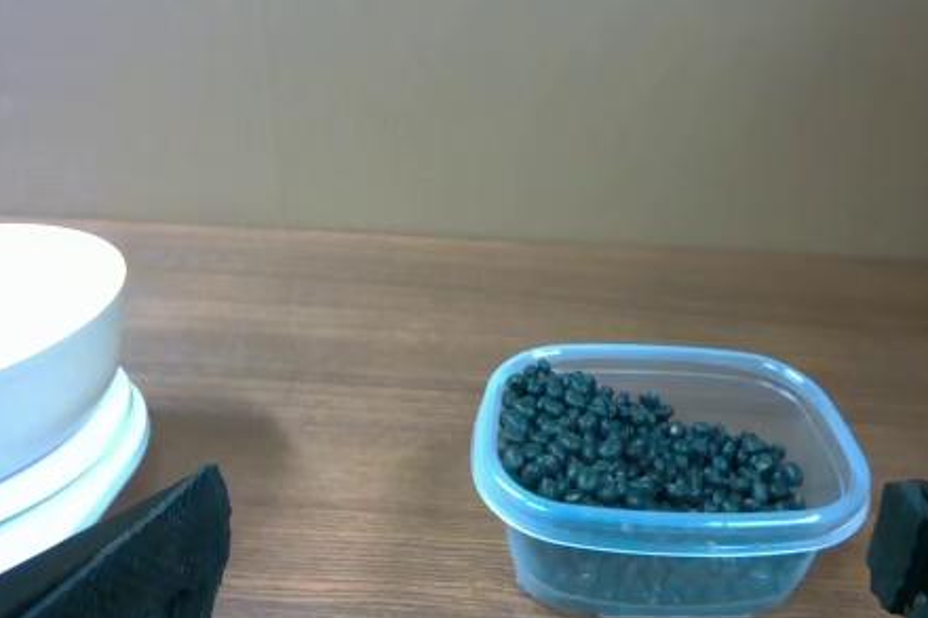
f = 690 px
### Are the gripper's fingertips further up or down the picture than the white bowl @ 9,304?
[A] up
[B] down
[B] down

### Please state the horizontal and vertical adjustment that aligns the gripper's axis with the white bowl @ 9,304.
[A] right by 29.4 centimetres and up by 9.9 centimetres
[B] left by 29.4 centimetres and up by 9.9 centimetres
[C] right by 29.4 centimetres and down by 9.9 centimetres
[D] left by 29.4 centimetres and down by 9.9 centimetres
[D] left by 29.4 centimetres and down by 9.9 centimetres

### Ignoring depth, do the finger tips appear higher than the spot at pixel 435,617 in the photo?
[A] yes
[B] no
[A] yes

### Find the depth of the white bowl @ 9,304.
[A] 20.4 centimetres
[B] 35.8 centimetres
[B] 35.8 centimetres

